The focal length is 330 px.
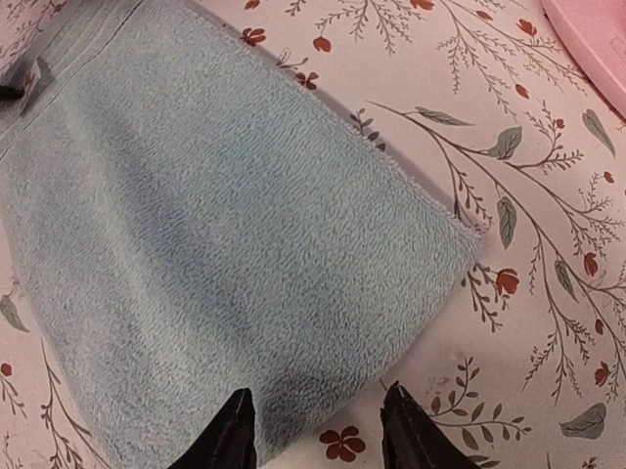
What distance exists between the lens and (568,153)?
0.137m

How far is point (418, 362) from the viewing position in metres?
0.117

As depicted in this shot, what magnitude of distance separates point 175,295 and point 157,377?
3.6cm

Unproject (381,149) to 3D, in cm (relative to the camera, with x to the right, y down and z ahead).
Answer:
(2.9, -3.5, 13.8)

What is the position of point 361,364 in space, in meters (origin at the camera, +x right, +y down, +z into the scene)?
(0.017, 0.050, 0.117)

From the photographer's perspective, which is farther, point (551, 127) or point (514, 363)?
point (551, 127)

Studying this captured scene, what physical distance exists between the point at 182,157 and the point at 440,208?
115 millimetres

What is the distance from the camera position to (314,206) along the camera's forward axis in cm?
13.3

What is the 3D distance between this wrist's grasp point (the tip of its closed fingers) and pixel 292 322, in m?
0.035

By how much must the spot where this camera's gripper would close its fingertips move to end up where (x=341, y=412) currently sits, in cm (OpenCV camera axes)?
(0.9, 1.6, 2.0)

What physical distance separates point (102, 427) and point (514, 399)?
18.2 centimetres

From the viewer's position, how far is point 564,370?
0.368 ft

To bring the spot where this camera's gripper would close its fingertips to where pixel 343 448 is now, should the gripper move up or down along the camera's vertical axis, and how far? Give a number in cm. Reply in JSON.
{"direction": "down", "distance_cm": 3.1}

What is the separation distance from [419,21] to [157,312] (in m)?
0.200

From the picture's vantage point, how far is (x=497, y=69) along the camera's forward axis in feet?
0.489

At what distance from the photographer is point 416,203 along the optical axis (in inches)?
5.19

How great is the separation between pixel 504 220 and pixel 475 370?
0.065 meters

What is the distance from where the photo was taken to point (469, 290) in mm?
123

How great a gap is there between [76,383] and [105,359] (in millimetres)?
24

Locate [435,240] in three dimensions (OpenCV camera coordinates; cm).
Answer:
(4.9, 0.3, 12.8)

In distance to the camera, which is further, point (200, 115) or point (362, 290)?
point (200, 115)

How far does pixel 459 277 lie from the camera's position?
12.4 centimetres

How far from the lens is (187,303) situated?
0.408 ft

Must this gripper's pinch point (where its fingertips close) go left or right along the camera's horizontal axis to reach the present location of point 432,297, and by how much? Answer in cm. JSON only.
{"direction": "right", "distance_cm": 4.5}
